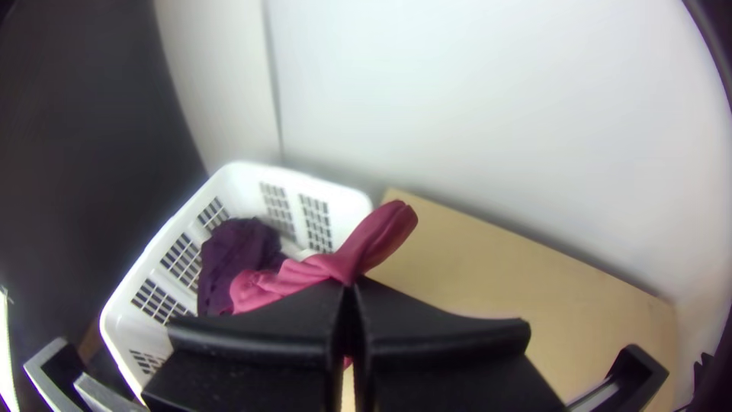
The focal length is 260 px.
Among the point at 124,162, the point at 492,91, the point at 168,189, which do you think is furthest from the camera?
the point at 168,189

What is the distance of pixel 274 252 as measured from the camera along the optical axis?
0.602 meters

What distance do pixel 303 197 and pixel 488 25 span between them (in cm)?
53.8

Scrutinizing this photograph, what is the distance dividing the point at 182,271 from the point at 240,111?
0.546 m

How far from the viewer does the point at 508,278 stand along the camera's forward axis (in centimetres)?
43.0

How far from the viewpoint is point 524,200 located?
546 mm

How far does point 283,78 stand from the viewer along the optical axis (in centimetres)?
63.4

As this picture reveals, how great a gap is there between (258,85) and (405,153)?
467 millimetres

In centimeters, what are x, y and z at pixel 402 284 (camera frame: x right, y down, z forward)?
(9.5, 12.4, 43.0)

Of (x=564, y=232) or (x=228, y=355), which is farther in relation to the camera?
(x=564, y=232)

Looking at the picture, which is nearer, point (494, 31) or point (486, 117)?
point (494, 31)

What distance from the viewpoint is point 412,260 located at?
1.508ft

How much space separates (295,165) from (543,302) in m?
0.804

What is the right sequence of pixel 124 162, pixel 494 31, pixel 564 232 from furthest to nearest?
pixel 124 162, pixel 564 232, pixel 494 31

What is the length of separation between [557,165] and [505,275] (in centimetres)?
27.7

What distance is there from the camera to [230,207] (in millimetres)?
679

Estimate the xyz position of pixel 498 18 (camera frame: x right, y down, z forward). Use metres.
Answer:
(0.273, -0.347, 0.320)

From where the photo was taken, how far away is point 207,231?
2.034 feet

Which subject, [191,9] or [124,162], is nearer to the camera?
[191,9]

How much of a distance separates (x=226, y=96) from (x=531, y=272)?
3.304ft

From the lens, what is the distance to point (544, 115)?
0.393m

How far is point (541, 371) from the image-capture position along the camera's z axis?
0.988 feet

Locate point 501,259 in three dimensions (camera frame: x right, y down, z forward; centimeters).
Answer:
(30.9, 9.6, 45.7)
